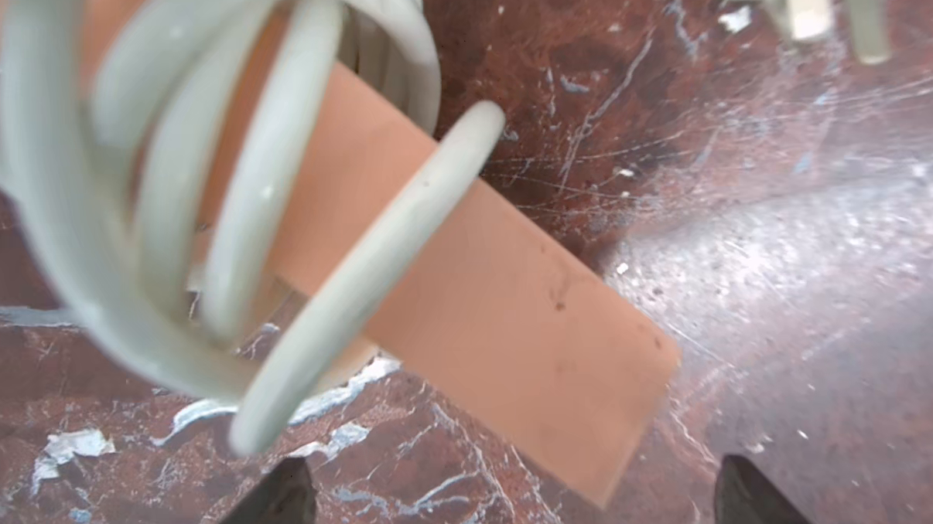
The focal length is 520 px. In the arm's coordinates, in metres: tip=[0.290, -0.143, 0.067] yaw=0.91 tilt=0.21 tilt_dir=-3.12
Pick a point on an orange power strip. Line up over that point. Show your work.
Orange power strip: pixel (497, 291)
Where the gripper would land: (540, 311)
Gap right in the picture ≈ -0.003 m
Gap up in the picture ≈ 0.035 m
Picture right, in the arm's axes = (cos(yaw), sin(yaw)) = (cos(0.91), sin(0.91)) = (0.614, 0.790)
Picture up, in the arm's axes = (-sin(yaw), cos(yaw)) = (-0.790, 0.614)
Move = gap right · picture right + gap up · picture up = -0.003 · (0.614, 0.790) + 0.035 · (-0.790, 0.614) = (-0.029, 0.019) m
New position = tip + move = (0.290, -0.143) + (-0.029, 0.019) = (0.261, -0.124) m
Length of the move = √((-0.029)² + 0.019²) = 0.035 m
Lined up already (within 0.02 m)? 0.035 ≥ 0.02, so no
